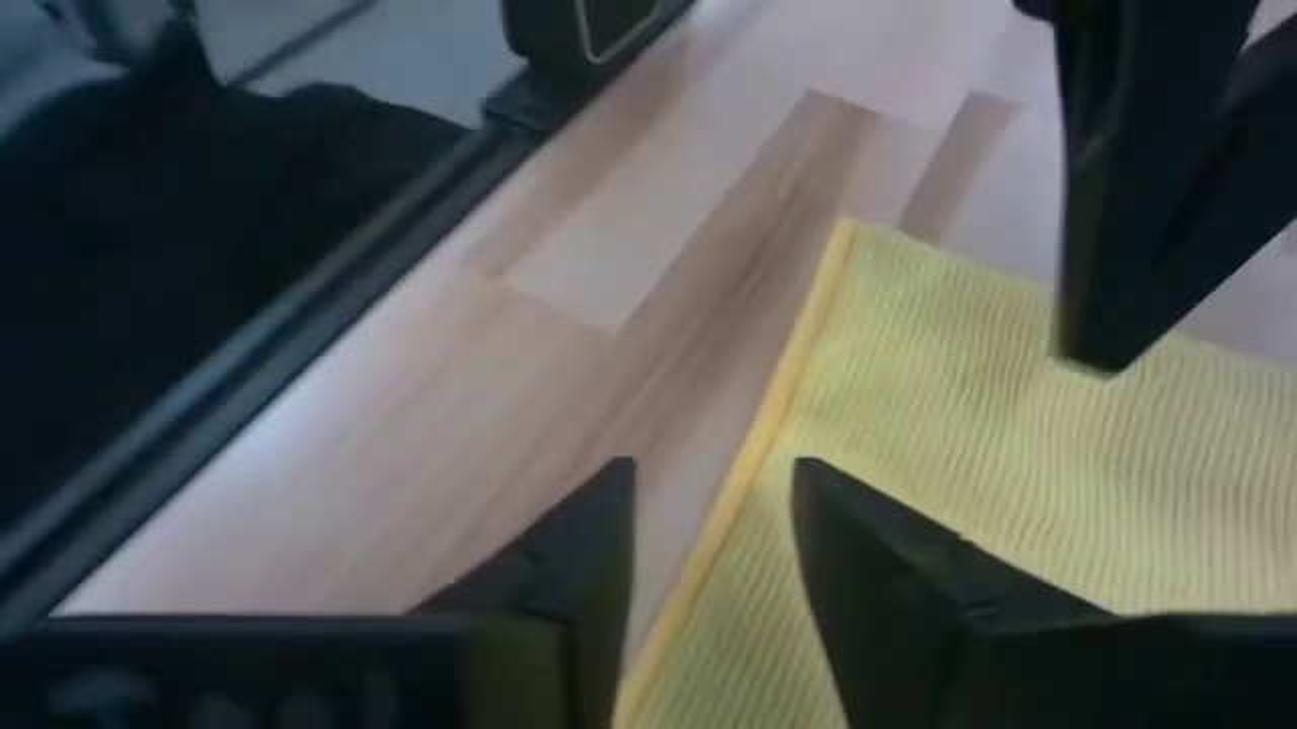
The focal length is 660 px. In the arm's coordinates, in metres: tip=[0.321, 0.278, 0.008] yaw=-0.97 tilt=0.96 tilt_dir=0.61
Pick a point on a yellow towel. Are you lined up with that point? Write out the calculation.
Yellow towel: pixel (1115, 478)
Spot straight below the gripper: (705, 528)
Error right in the picture ≈ 0.083 m
Error up in the picture ≈ 0.010 m
Picture right, in the arm's axes = (cos(yaw), sin(yaw)) = (cos(-0.97), sin(-0.97)) = (0.565, -0.825)
Picture up, in the arm's axes = (-sin(yaw), cos(yaw)) = (0.825, 0.565)
Move = error right * picture right + error up * picture up = 0.083 * (0.565, -0.825) + 0.010 * (0.825, 0.565) = (0.055, -0.063) m
Goal = tip + move = (0.321, 0.278) + (0.055, -0.063) = (0.376, 0.215) m
Distance to move = sqrt(0.055^2 + (-0.063)^2) = 0.084 m
Lined up (within 0.02 m)? 0.084 >= 0.02, so no
